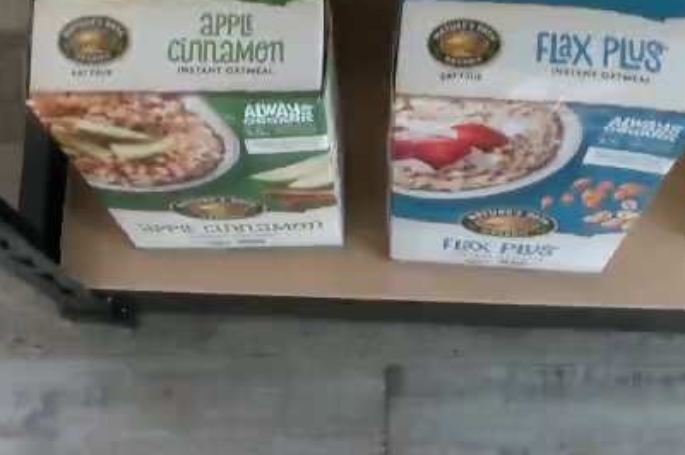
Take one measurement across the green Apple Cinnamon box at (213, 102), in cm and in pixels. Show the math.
Actual size ≈ 12.6 cm
Edge pixels: (29, 105), (333, 101)
Size in the image = √((333 − 29)² + (105 − 101)²) = 304 px
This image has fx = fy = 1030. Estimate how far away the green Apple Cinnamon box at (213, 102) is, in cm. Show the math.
Distance from the camera = focal length × actual size / size in the image = 1030 × 12.6 / 304 = 42.7 cm
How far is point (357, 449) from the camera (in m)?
0.683
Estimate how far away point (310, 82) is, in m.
0.425
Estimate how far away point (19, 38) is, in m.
0.741
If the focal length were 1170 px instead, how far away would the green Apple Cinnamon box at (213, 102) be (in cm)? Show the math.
Distance from the camera = focal length × actual size / size in the image = 1170 × 12.6 / 304 = 48.5 cm
